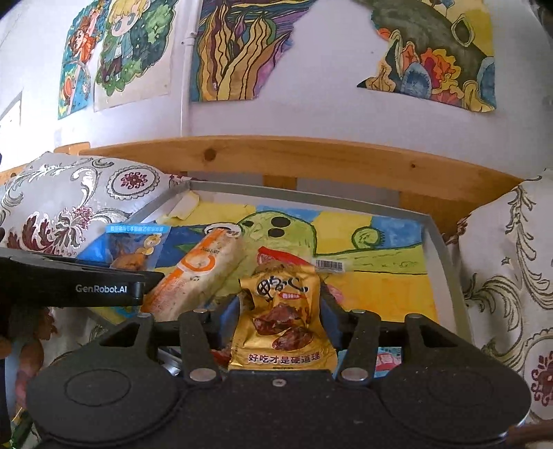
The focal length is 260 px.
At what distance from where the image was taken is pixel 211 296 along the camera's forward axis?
20.0 centimetres

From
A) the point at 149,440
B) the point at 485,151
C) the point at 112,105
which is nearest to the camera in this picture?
the point at 149,440

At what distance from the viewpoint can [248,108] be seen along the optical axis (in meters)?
0.388

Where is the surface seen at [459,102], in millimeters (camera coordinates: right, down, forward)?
(279, -212, 287)

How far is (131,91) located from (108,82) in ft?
0.327

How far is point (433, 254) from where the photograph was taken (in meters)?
0.244

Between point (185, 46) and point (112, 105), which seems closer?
point (185, 46)

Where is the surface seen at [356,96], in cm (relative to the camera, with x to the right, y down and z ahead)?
(11.6, -21.5, 33.7)

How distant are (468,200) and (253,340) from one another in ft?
1.058

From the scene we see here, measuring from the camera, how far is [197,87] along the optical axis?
386 mm

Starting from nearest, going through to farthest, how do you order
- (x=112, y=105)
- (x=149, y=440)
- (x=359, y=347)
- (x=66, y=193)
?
(x=149, y=440)
(x=359, y=347)
(x=66, y=193)
(x=112, y=105)

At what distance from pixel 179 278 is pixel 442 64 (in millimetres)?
458

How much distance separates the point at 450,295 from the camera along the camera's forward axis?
0.185 metres

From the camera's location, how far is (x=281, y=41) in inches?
12.91

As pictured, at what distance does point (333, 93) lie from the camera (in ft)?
1.130

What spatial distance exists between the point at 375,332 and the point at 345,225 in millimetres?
242

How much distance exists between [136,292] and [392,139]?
37.9 centimetres

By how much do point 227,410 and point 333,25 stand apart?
1.501 feet

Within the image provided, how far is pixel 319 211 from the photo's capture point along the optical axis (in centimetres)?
33.2

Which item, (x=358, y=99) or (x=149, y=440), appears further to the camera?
(x=358, y=99)

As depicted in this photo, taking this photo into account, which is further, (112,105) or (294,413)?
(112,105)

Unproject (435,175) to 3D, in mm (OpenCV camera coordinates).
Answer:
(202, -81, 283)

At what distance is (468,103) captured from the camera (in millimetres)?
282
